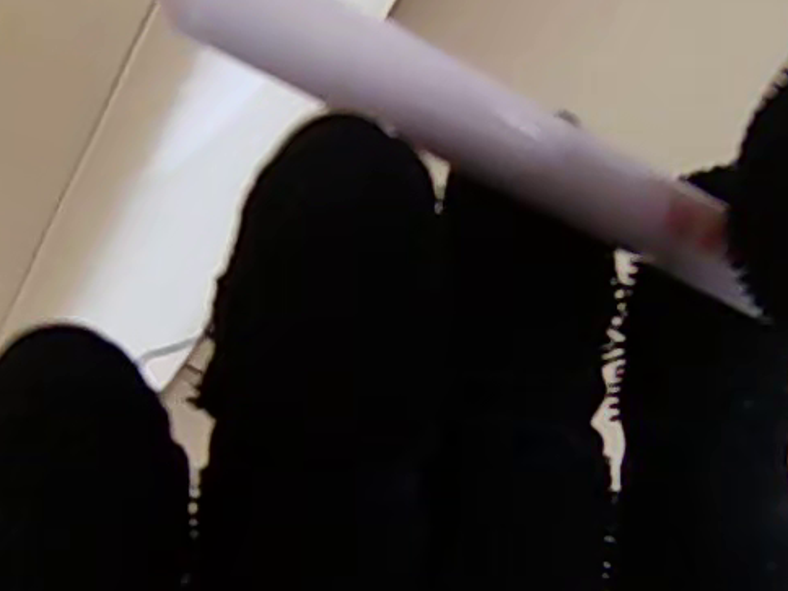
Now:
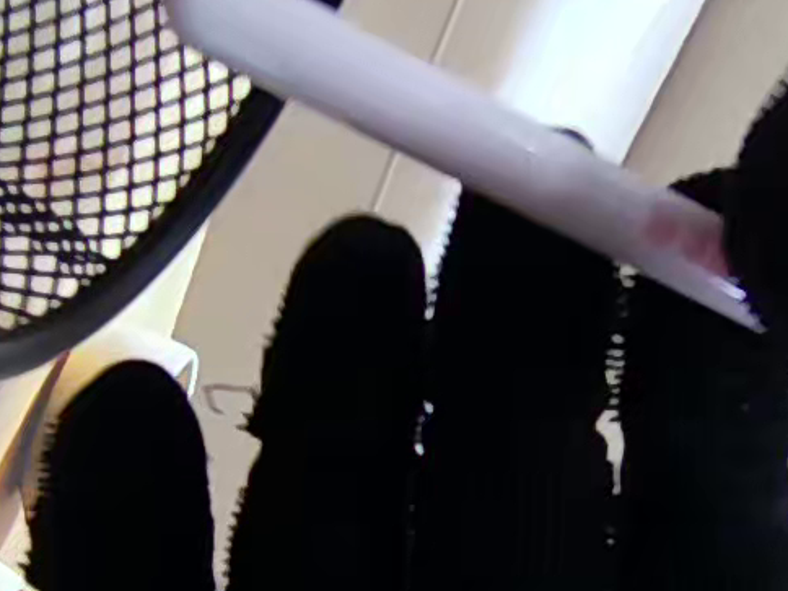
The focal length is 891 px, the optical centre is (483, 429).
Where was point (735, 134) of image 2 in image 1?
hidden
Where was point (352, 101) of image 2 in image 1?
moved
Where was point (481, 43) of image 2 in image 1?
out of view
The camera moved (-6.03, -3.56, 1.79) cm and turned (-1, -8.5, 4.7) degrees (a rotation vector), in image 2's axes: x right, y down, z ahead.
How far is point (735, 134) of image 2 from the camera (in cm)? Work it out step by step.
In image 1: hidden, so can't triangulate
Estimated depth ≈ 32.6 cm
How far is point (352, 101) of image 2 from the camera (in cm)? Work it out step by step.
In image 1: it moved, so can't triangulate
Estimated depth ≈ 8.6 cm
